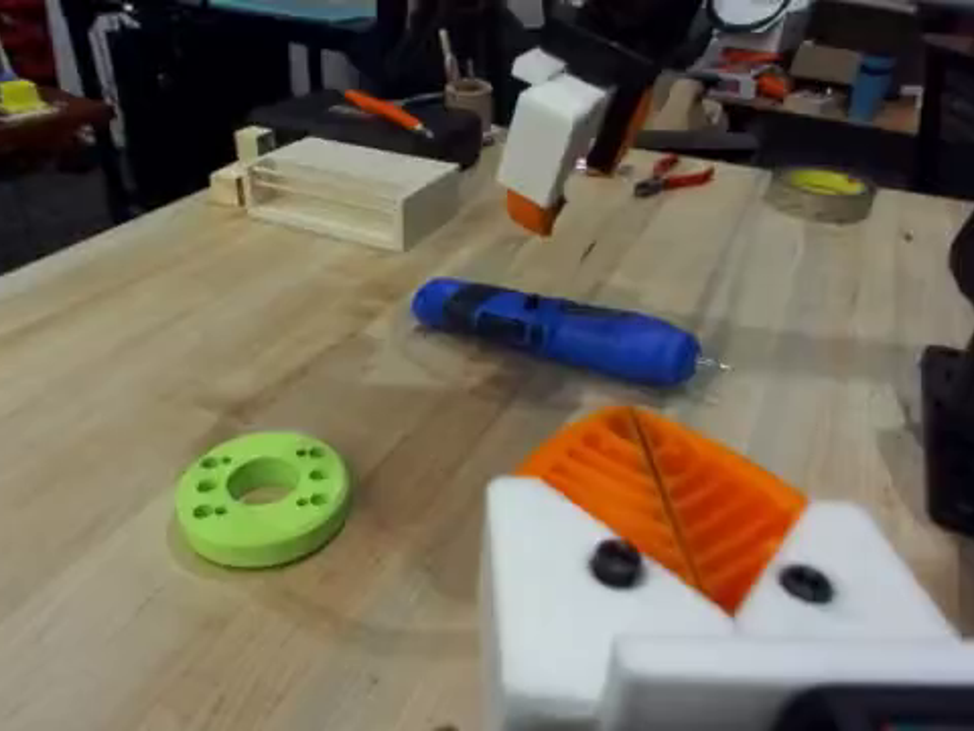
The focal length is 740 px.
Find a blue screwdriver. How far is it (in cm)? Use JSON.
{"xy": [623, 344], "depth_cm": 48.4}
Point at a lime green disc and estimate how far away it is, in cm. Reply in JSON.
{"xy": [262, 494], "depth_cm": 40.4}
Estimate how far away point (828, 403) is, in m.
0.494
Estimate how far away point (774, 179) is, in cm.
80.8
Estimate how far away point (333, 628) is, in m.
0.337
